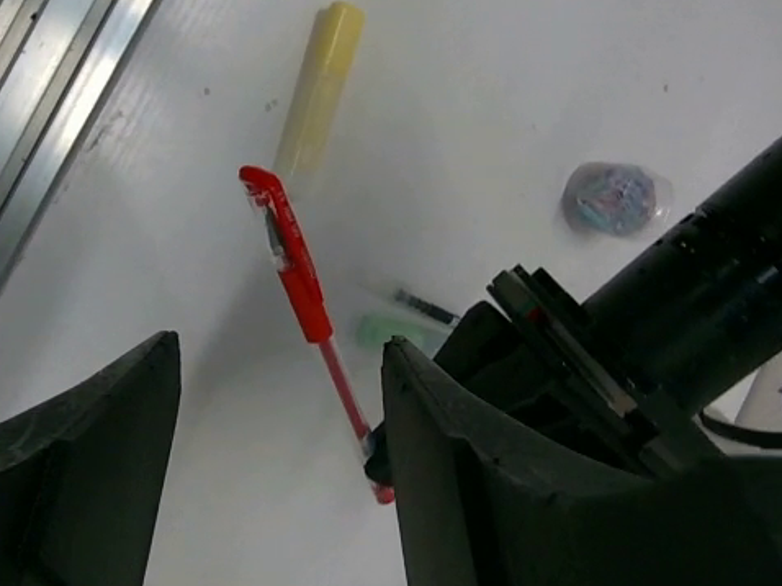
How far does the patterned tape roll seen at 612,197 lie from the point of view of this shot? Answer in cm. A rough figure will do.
That's 48 centimeters.
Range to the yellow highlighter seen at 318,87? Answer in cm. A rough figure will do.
The yellow highlighter seen at 318,87 sits about 38 centimeters away.
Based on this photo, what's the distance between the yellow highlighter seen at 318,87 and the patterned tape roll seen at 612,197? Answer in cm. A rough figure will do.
Around 25 centimeters.
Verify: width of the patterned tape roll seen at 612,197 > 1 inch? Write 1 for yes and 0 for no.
1
